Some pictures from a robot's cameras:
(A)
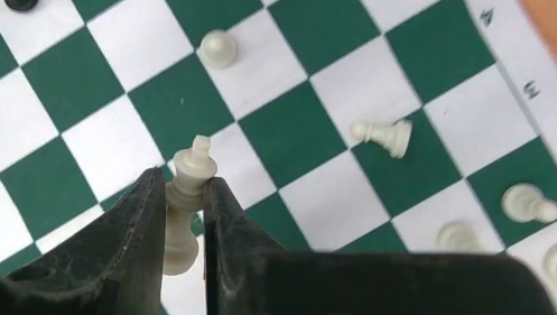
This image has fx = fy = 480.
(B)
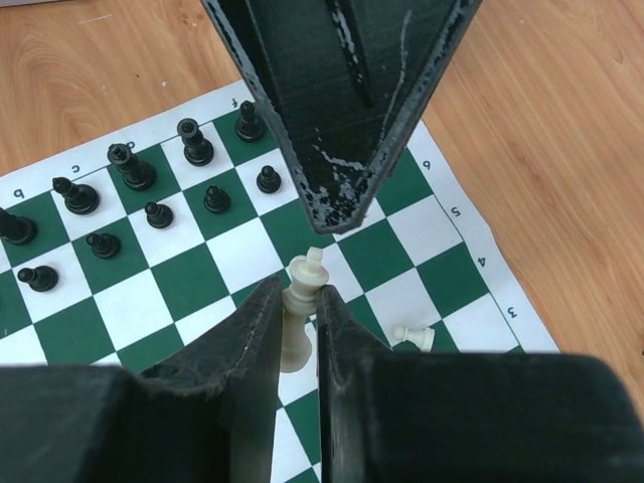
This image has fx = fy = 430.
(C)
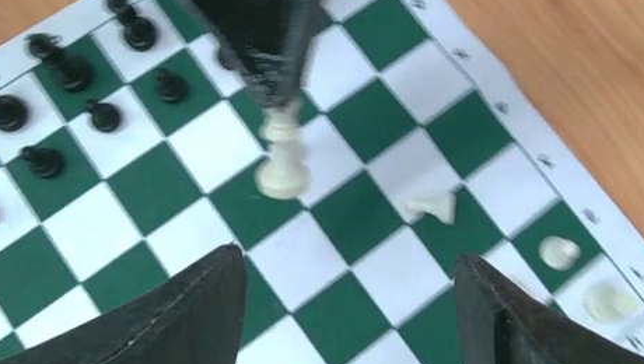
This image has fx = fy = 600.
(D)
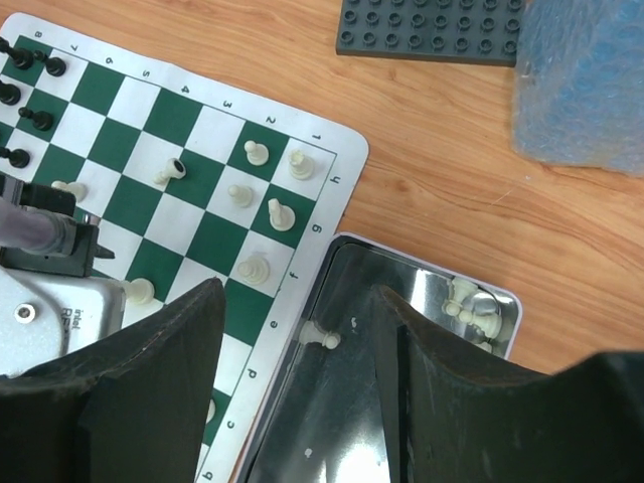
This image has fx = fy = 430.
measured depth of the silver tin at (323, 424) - 11.3 inches
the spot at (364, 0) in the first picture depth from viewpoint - 8.5 inches
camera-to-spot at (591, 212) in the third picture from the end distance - 11.8 inches
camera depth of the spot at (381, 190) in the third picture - 12.2 inches
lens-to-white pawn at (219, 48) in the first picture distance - 8.2 inches
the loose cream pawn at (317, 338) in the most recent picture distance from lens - 11.6 inches
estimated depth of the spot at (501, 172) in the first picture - 9.1 inches
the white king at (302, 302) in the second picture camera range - 5.5 inches
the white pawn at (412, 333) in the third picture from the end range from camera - 10.3 inches
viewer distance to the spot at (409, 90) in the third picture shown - 12.7 inches
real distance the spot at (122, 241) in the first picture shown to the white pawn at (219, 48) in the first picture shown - 5.4 inches
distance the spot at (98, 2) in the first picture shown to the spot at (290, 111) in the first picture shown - 4.0 inches
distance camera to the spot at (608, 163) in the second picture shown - 12.1 inches
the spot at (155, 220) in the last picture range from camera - 12.6 inches
